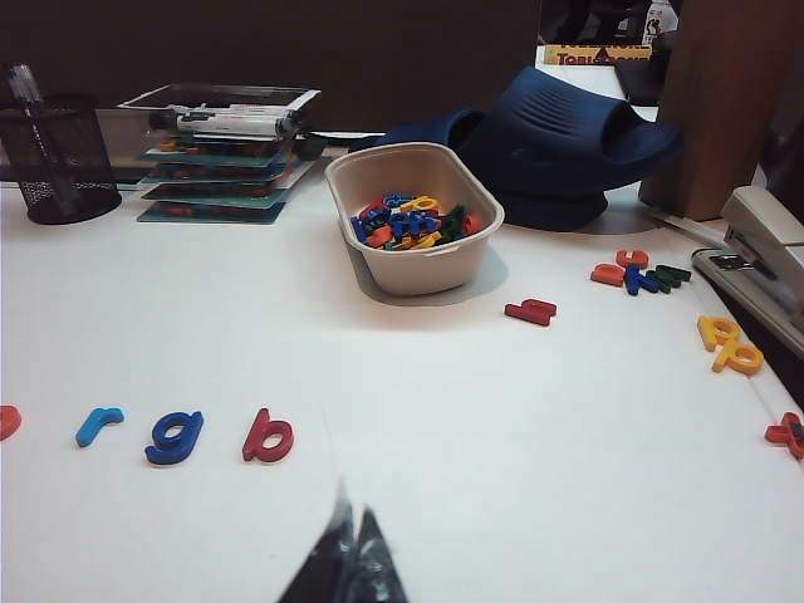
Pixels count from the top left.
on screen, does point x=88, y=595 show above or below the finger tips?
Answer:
Below.
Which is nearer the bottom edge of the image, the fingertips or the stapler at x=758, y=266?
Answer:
The fingertips.
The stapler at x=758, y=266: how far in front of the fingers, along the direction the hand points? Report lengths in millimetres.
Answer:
Approximately 308 millimetres.
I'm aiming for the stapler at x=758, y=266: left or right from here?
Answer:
Right.
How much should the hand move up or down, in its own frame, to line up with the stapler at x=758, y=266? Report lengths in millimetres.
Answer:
114 millimetres down.
